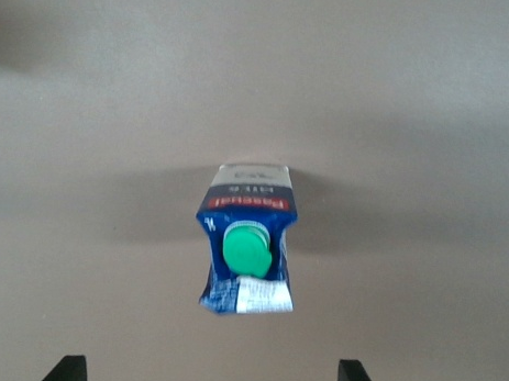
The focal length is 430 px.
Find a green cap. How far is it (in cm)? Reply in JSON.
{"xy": [244, 249], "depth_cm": 28.3}
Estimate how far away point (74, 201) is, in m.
0.489
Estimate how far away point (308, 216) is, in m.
0.484
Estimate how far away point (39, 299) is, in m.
0.529
